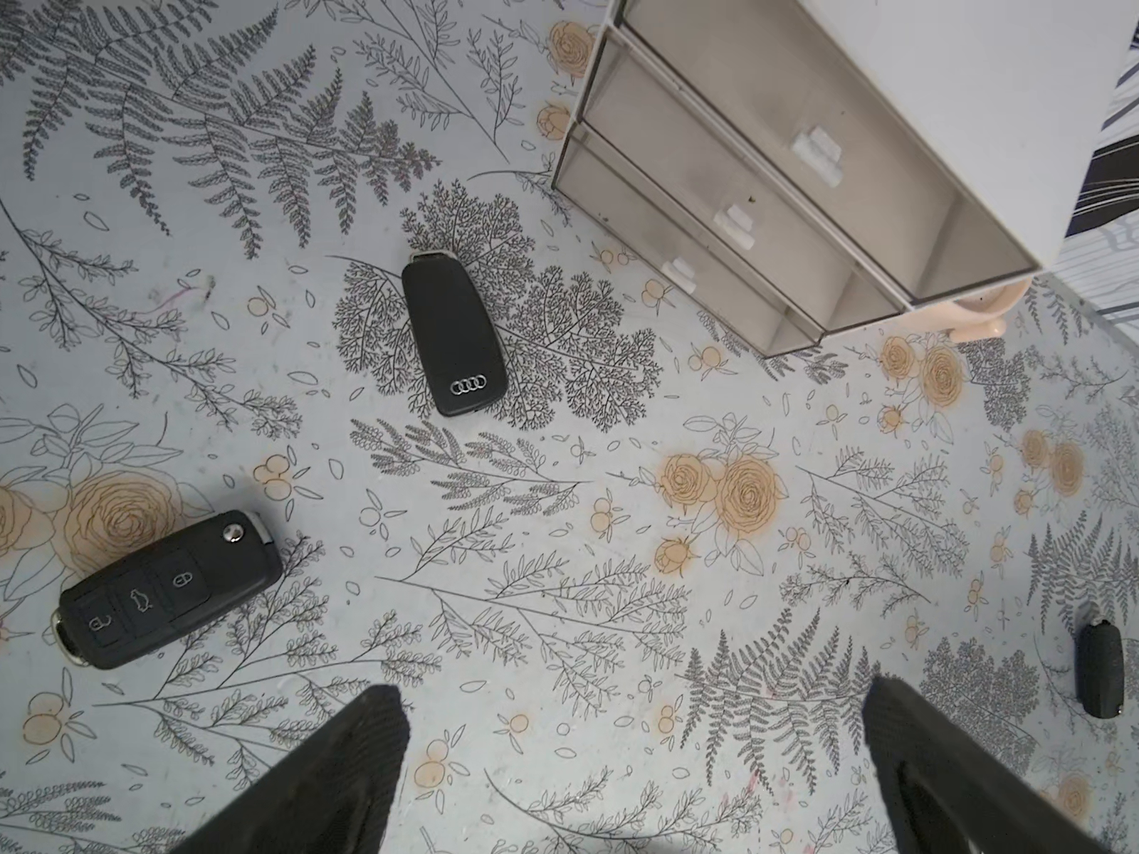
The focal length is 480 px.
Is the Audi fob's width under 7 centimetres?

Yes

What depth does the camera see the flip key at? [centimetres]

Roughly 17.7 centimetres

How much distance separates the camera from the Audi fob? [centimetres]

Roughly 20.9 centimetres

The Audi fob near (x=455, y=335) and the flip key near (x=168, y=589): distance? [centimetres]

Roughly 13.8 centimetres

